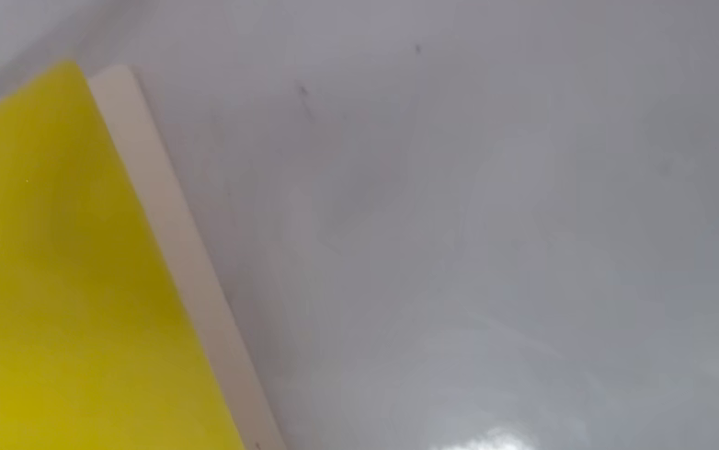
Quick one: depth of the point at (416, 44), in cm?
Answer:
14.8 cm
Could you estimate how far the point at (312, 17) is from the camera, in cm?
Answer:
14.4 cm
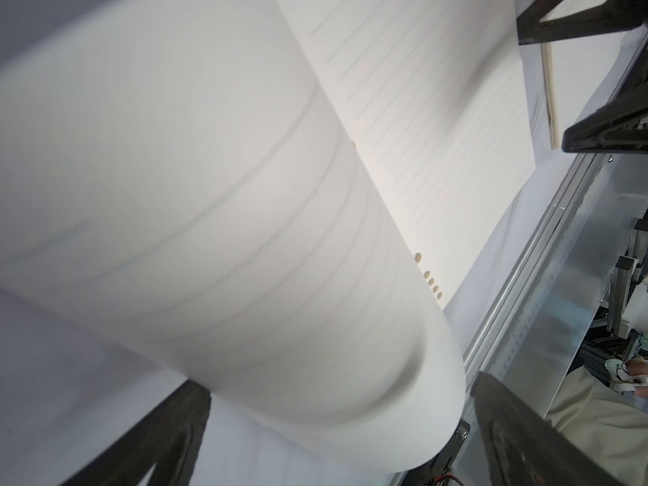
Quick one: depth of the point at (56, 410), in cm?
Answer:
9.5 cm
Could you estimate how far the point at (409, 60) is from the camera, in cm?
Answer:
12.4 cm
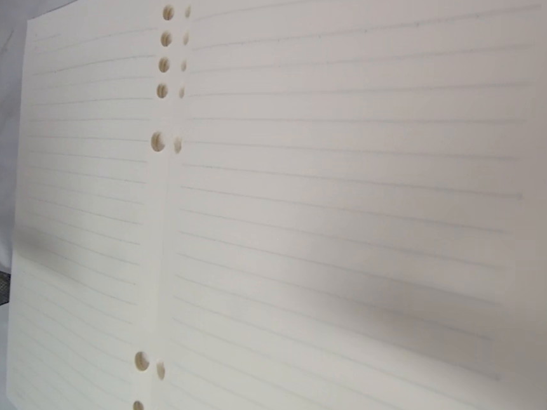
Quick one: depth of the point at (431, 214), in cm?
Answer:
10.3 cm
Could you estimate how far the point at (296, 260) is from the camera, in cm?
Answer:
13.3 cm
